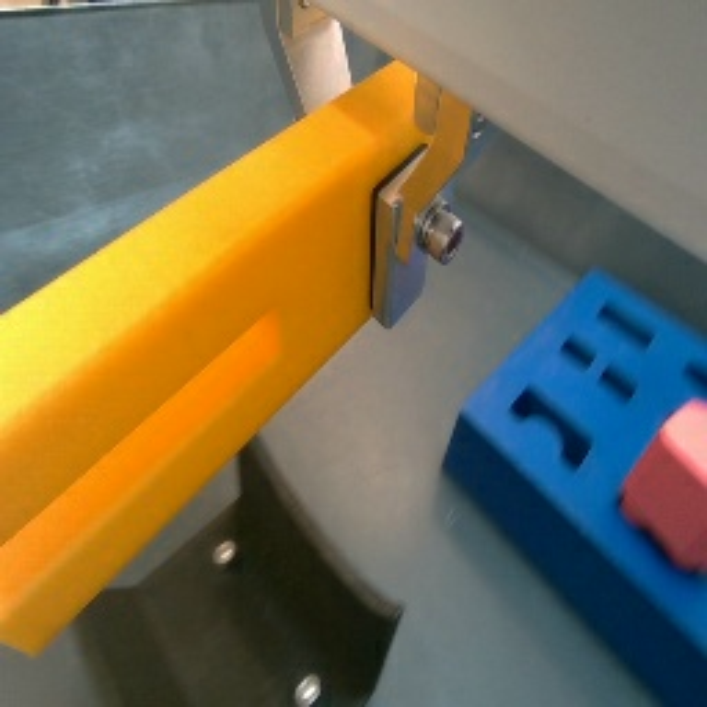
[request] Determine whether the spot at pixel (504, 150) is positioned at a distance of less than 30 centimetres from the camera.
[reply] no
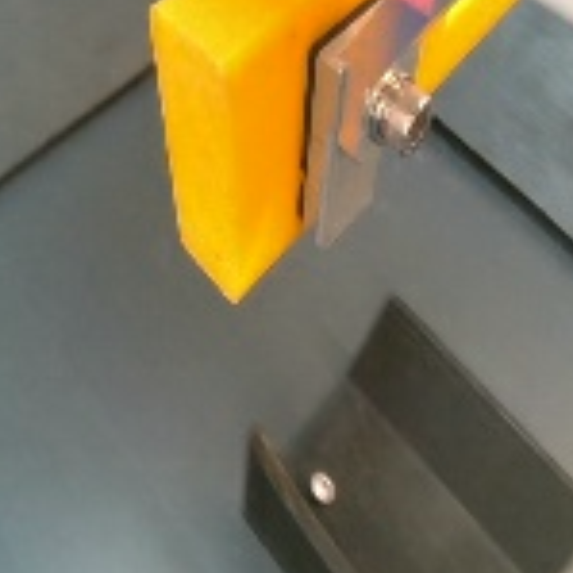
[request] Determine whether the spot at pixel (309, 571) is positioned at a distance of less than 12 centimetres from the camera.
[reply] no
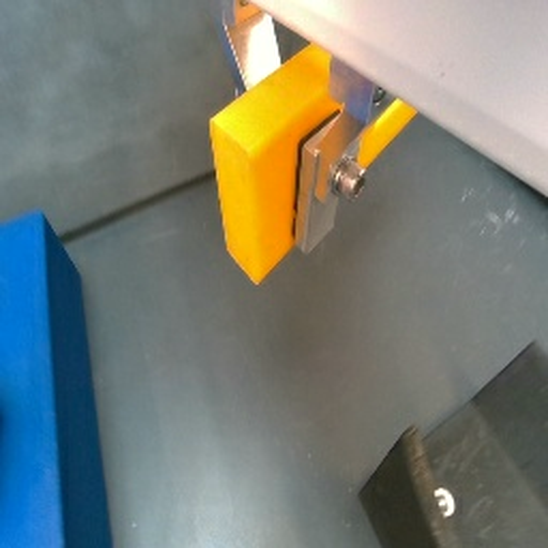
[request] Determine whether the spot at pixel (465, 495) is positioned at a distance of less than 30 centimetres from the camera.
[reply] yes
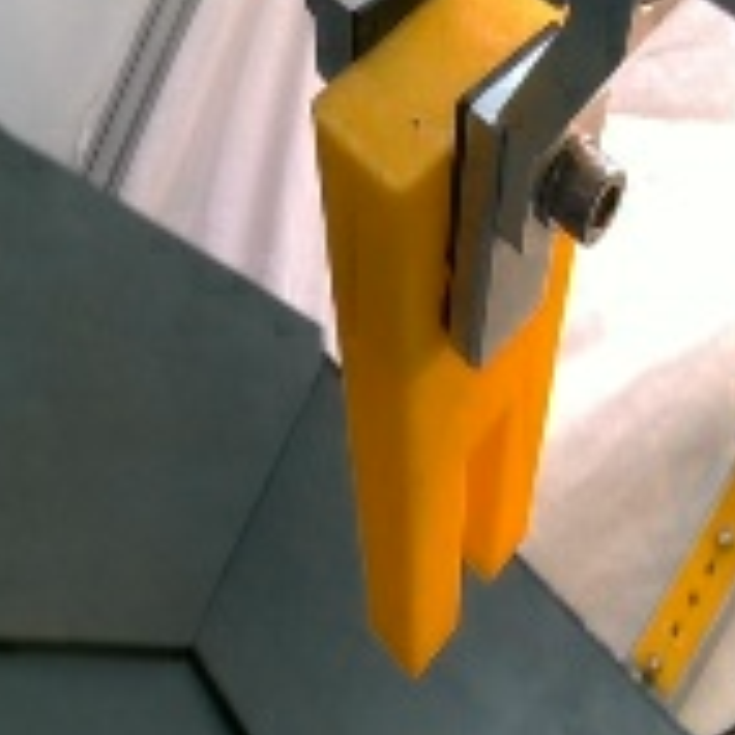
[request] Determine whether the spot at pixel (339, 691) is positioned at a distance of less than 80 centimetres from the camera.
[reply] yes
